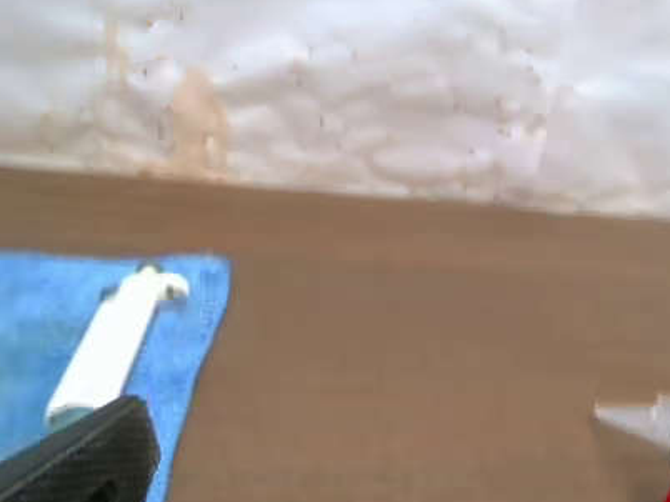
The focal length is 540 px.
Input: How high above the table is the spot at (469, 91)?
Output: 12.9cm
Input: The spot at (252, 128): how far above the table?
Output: 6.2cm
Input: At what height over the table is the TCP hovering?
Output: 18.4cm
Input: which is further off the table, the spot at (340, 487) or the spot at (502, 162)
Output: The spot at (502, 162)
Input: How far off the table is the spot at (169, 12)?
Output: 17.0cm
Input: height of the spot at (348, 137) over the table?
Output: 6.3cm
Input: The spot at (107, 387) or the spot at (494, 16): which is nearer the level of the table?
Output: The spot at (107, 387)
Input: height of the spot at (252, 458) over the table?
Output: 0.0cm
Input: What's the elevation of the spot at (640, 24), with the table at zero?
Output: 22.3cm
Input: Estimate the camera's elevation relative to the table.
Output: 25.9cm
